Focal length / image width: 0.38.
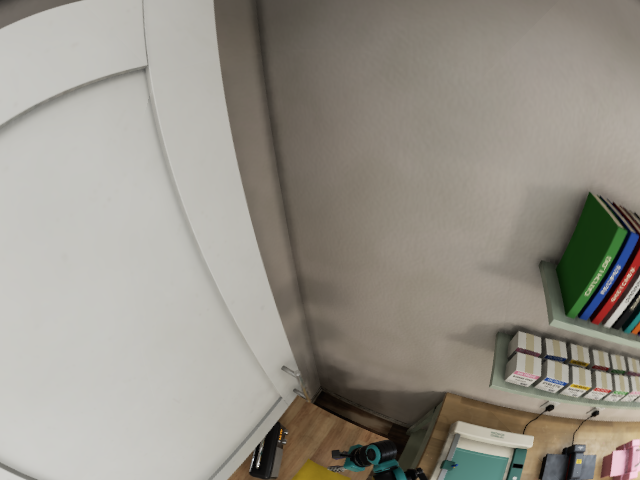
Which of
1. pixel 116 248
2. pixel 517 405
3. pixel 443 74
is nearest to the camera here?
pixel 116 248

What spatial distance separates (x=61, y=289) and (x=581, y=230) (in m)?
0.76

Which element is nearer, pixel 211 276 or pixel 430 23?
pixel 211 276

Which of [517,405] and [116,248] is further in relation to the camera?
[517,405]

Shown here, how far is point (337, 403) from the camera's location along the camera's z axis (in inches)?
65.50

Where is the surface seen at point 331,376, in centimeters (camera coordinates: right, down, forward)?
(7.9, 93.4, 148.3)

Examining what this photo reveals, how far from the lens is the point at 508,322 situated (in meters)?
0.56

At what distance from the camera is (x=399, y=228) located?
628 millimetres

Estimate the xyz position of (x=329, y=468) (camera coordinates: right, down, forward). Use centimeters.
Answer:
(3.2, 76.7, 56.0)

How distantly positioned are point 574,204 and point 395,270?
1.774 feet

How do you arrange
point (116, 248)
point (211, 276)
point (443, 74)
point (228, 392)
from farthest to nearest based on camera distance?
point (443, 74) > point (228, 392) > point (211, 276) > point (116, 248)

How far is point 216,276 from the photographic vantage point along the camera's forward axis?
236 mm

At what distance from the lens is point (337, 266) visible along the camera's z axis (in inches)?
33.16

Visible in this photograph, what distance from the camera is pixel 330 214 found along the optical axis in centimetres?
73.3

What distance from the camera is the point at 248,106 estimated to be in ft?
1.88

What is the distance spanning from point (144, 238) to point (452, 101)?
1.800ft

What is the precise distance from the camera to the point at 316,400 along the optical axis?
1.70 metres

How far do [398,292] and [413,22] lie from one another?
0.75 meters

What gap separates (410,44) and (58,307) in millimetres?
647

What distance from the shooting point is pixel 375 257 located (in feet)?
2.39

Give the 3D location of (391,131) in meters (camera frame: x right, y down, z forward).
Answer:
(0.163, -0.247, 0.499)

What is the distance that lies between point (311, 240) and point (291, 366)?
1.560 feet

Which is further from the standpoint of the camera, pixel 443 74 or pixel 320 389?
pixel 320 389
